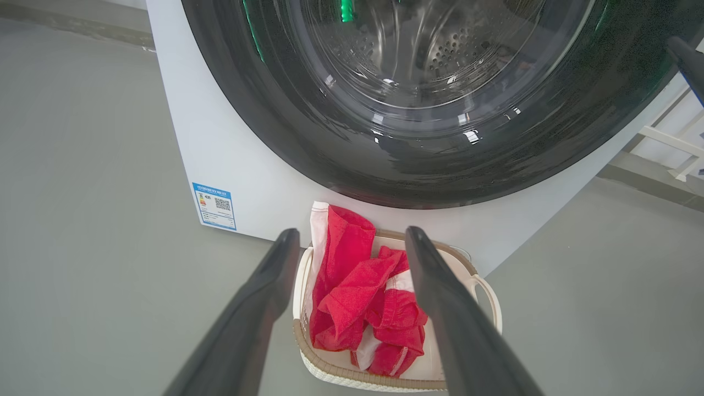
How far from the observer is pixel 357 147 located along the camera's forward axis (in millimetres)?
359

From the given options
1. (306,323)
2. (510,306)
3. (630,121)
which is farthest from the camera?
(510,306)

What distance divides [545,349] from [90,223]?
952 mm

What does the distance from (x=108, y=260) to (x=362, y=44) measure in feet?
1.69

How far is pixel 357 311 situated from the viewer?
346 millimetres

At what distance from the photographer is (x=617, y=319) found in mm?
712

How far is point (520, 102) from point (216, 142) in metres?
0.41

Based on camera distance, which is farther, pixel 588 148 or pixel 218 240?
pixel 218 240

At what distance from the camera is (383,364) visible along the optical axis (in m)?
0.41

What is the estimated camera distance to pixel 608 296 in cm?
76.7

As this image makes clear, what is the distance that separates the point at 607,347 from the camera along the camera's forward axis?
635mm

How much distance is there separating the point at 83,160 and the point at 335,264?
572 millimetres

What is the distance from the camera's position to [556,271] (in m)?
0.77

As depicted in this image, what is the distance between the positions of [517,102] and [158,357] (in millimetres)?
593

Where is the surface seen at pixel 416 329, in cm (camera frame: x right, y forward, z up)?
(9.5, 39.4, -17.7)

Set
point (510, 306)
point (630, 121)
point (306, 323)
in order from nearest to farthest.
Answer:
point (630, 121) < point (306, 323) < point (510, 306)

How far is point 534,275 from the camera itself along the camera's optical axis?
0.72m

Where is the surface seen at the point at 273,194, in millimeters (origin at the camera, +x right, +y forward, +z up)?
(-129, 434, 25)

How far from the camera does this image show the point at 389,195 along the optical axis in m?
0.38

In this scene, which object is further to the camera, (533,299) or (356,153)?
(533,299)

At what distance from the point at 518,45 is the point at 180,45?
0.38 metres

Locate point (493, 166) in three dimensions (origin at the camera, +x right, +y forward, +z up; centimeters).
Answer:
(18.5, 34.8, 5.7)

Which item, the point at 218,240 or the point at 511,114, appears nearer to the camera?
the point at 511,114
